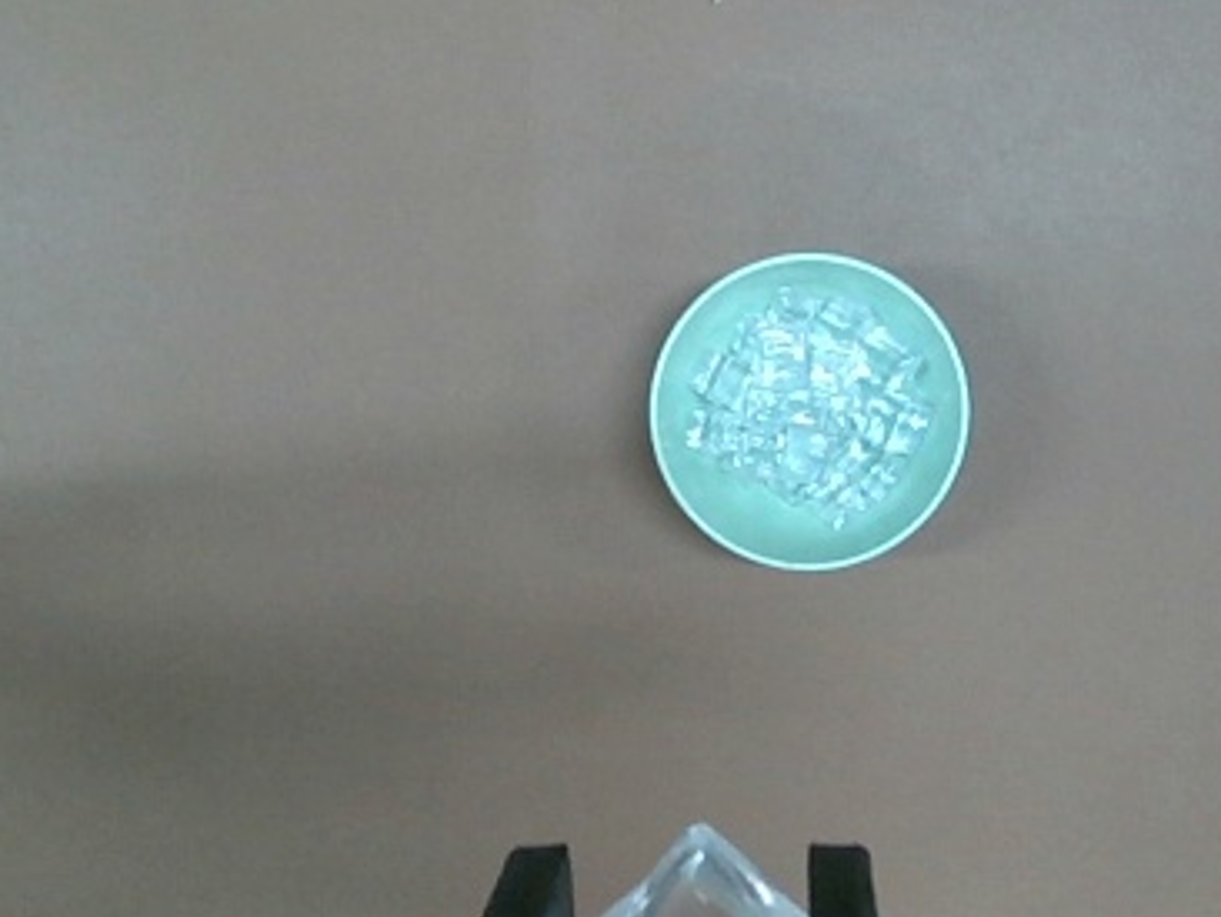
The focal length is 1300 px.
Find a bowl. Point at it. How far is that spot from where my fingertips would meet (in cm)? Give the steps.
Where the fingertips would meet: pixel (686, 915), depth ≈ 16.4 cm
Bowl: pixel (745, 515), depth ≈ 57.5 cm
Ahead = object depth − fingertip depth = 57.5 − 16.4 = 41.1 cm
Right of the fingertips ≈ -0.1 cm
Down from the fingertips ≈ -2.9 cm
Total distance = √(ahead² + right² + down²) = √(41.1² + (-0.1)² + (-2.9)²) = 41.2 cm
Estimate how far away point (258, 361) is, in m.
0.598
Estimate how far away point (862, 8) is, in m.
0.570
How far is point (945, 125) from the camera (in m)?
0.576
